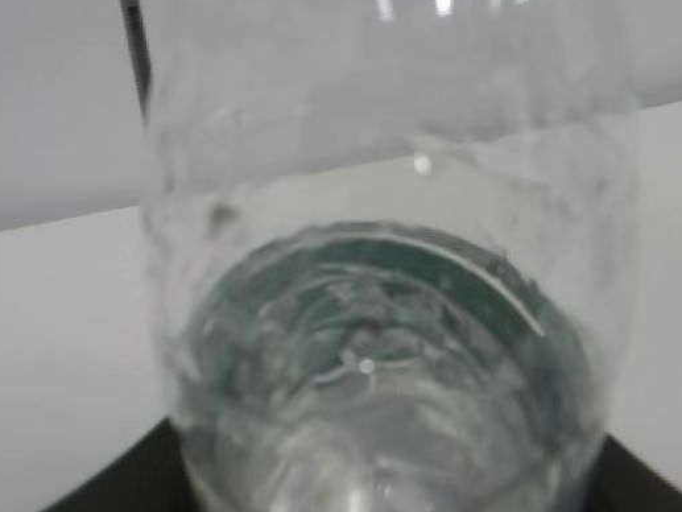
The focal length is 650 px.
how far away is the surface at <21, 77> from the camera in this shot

26.7 cm

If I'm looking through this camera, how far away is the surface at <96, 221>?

29.5 cm

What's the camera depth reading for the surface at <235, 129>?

31.0 cm

